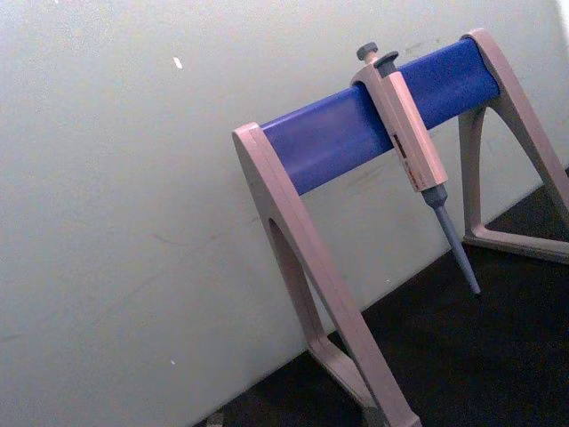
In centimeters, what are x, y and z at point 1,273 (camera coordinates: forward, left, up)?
(33.2, 27.3, -6.3)

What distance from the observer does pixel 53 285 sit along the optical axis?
35.1 centimetres

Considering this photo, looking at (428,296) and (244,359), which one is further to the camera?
(244,359)

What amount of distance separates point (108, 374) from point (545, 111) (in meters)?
0.671

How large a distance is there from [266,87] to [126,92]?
0.453ft

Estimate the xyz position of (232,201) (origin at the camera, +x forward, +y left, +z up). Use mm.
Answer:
(392, 60, 7)

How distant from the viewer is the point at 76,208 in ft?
1.115

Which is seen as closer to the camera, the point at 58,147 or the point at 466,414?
the point at 466,414

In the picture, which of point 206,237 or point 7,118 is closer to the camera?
point 7,118

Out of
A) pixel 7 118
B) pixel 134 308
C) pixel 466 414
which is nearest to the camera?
pixel 466 414

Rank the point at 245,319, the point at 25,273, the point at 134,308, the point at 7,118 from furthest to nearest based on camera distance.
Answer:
the point at 245,319
the point at 134,308
the point at 25,273
the point at 7,118

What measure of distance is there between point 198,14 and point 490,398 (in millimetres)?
400

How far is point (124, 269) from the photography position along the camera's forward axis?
0.370 metres

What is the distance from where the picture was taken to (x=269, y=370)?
45.2cm

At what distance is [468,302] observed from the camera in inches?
13.37

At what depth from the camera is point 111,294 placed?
0.372 metres

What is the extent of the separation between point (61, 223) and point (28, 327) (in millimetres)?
116

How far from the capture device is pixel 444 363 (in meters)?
0.288

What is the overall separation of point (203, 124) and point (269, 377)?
0.282 meters

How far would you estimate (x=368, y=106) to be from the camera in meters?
0.229

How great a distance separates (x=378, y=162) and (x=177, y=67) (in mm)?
254

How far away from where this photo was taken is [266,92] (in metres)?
0.374

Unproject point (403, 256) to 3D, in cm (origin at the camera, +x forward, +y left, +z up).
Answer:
(46.8, -15.7, -6.5)
